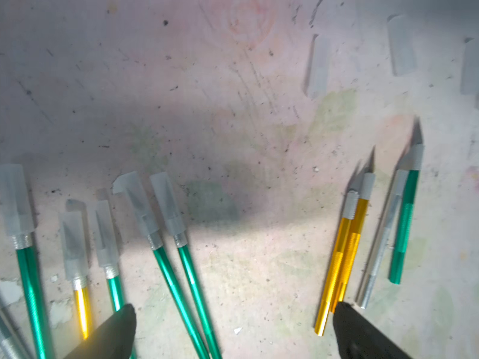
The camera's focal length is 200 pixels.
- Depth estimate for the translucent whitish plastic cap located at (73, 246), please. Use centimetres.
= 13
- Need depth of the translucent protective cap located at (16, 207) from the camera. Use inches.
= 5
